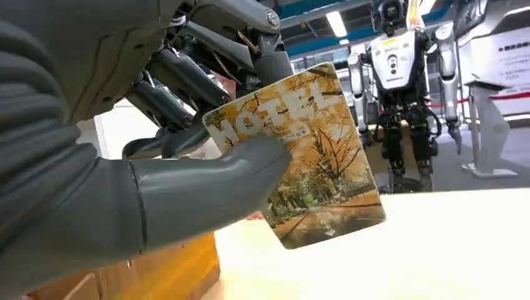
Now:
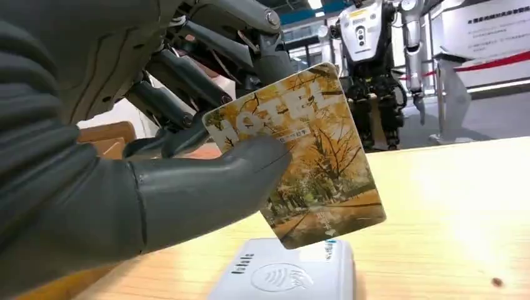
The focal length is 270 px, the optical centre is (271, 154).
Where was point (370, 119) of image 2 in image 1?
[402, 147]
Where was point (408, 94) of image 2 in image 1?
[441, 122]
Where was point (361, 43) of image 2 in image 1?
[393, 71]
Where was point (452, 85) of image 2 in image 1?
[487, 114]
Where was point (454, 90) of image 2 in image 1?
[490, 119]
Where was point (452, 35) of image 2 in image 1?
[482, 62]
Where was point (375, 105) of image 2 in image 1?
[407, 133]
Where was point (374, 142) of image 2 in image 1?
[404, 171]
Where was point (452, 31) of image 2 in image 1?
[481, 58]
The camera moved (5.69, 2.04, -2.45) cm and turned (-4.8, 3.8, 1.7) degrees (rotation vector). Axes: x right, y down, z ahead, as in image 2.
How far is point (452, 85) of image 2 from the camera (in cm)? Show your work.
In image 1: (487, 114)
Lens distortion: small
Without the rotation = (487, 114) rotated by (4.8, -3.8, -1.7) degrees = (461, 87)
Parallax in x = 461 − 452 = 9 px, too small to triangulate
Estimated depth ≈ 220.6 cm
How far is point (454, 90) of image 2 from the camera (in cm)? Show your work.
In image 1: (490, 119)
Lens distortion: small
Without the rotation = (490, 119) rotated by (4.8, -3.8, -1.7) degrees = (463, 92)
Parallax in x = 463 − 454 = 9 px, too small to triangulate
Estimated depth ≈ 220.1 cm
